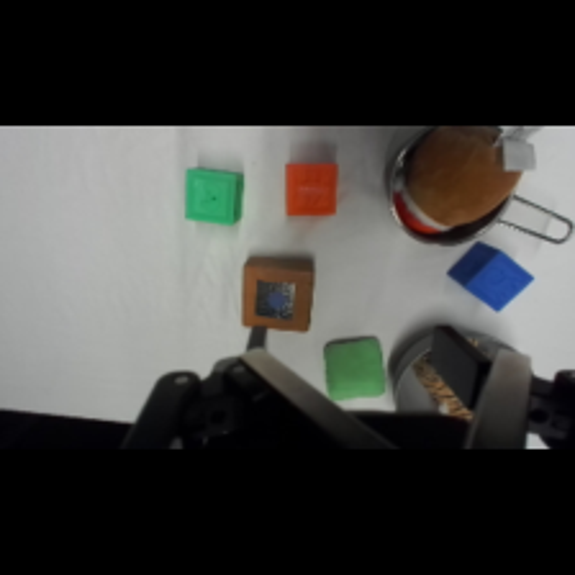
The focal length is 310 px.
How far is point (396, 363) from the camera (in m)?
0.46
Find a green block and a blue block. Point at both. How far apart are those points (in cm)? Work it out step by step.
Green block: at (214, 196), depth: about 35.0 cm
Blue block: at (491, 275), depth: about 36.1 cm
Difference in the image plane: about 33.2 cm
Depth difference = 36.1 - 35.0 = 1.1 cm
Distance = sqrt(difference in the image plane^2 + depth difference^2) = sqrt(33.2^2 + 1.1^2) = 33.2 cm
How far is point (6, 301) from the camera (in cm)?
46.0
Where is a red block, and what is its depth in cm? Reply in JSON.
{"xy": [311, 188], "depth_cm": 33.7}
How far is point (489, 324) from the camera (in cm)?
43.5
